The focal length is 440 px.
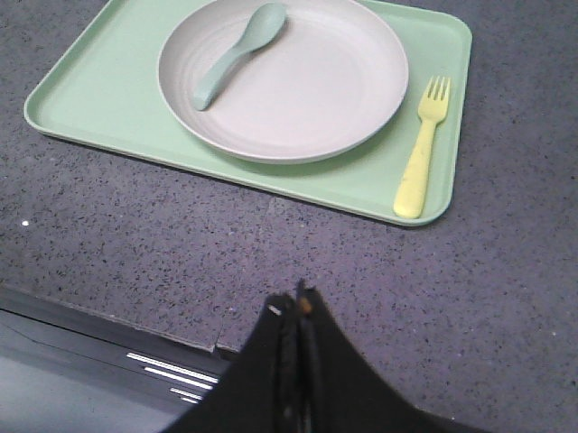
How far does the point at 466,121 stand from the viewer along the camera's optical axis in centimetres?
40.5

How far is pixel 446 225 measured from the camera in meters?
0.35

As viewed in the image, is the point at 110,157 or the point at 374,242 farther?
the point at 110,157

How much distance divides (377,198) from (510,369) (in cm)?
15.0

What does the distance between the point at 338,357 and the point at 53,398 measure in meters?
1.04

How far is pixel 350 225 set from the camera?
34.9 cm

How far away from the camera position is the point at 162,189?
0.36 meters

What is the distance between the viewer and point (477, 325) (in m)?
0.31

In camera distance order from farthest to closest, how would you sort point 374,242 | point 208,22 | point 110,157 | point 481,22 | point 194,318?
point 481,22 > point 208,22 > point 110,157 > point 374,242 > point 194,318

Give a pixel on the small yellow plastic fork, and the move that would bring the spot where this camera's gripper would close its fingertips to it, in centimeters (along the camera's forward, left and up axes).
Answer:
[424,149], offset (25.9, -11.3, 8.0)

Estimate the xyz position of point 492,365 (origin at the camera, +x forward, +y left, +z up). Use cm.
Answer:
(29.3, -13.5, -10.5)

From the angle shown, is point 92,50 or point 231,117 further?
point 92,50

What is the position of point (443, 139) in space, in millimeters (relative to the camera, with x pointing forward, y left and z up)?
(391, -138, 58)

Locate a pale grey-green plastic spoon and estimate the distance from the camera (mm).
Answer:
(238, 53), 432 mm

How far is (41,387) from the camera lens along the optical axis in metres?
0.93

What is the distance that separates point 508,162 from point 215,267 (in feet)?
0.85

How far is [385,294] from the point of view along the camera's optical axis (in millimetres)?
319

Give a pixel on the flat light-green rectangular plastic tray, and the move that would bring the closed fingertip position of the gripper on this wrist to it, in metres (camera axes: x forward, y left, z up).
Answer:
(98, 95), offset (0.301, 0.177, 0.135)

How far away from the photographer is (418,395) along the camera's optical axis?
284 millimetres

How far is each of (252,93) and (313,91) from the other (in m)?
0.06
